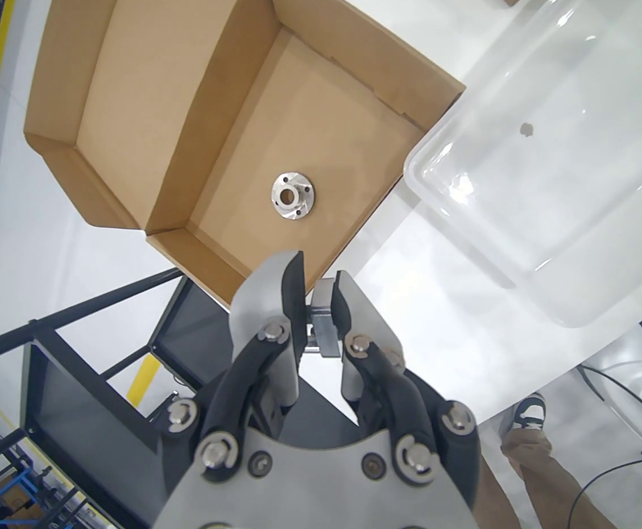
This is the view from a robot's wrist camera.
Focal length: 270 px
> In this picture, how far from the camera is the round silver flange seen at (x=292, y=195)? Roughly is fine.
0.34 m
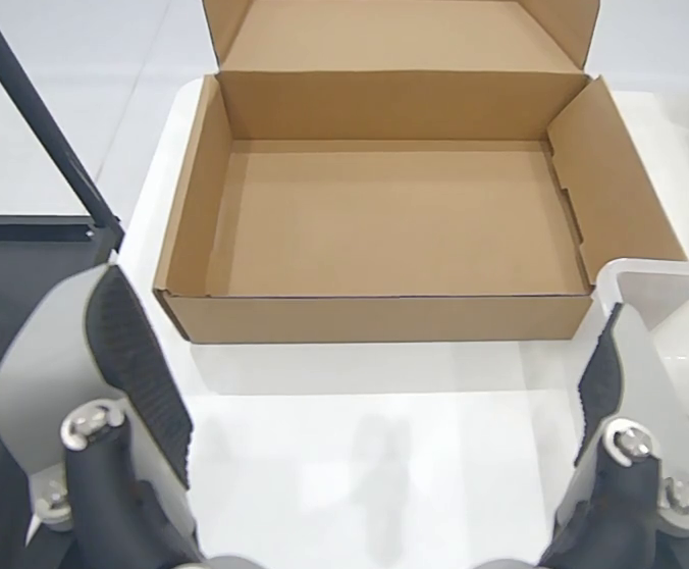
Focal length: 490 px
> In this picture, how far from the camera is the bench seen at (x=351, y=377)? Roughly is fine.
0.32 m
